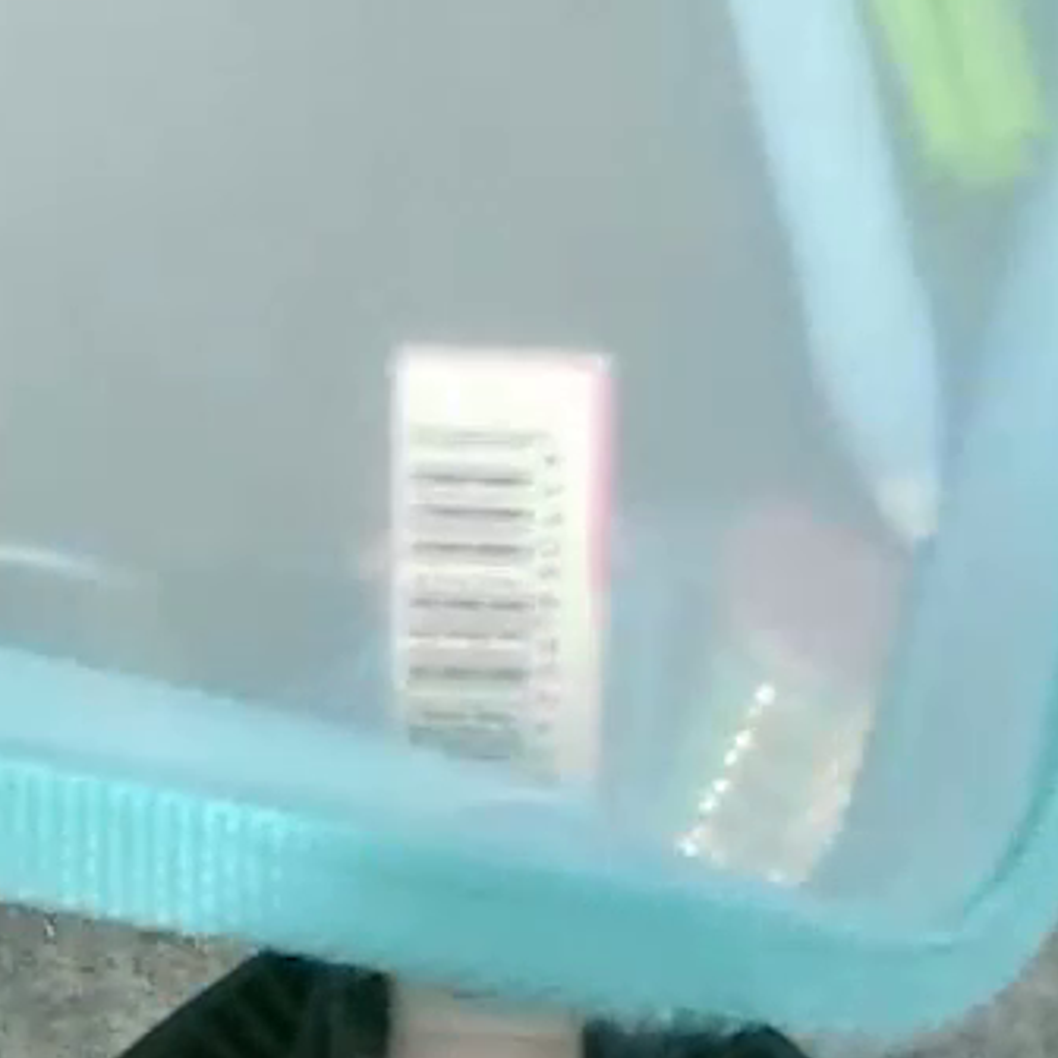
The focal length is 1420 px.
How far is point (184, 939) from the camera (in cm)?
22.6
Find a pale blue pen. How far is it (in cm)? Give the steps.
Position in the image: (807, 55)
Opposite edges: (794, 265), (907, 239)
Size in the image = √((907 − 794)² + (265 − 239)²) = 116 px
Real size ≈ 1.3 cm
Depth = focal length × real size ÷ size in the image = 1420 × 1.3 ÷ 116 = 15.9 cm
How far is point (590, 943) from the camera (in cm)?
10.4
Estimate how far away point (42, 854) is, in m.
0.097
